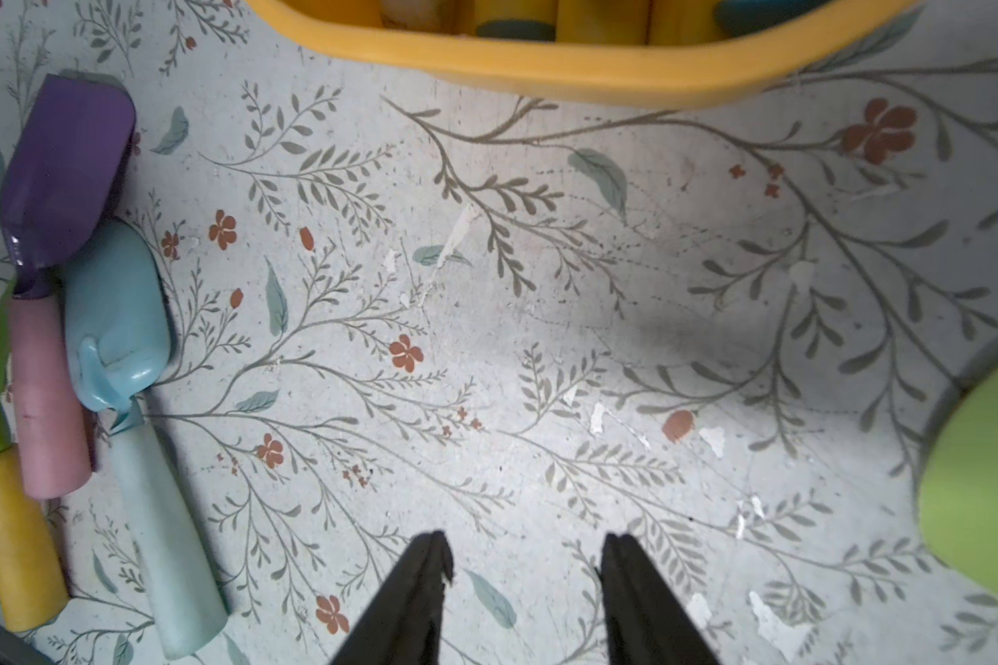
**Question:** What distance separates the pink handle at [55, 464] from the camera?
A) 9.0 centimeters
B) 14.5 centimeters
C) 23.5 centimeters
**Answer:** C

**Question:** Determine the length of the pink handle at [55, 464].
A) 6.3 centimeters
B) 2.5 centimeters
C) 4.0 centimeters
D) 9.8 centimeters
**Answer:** D

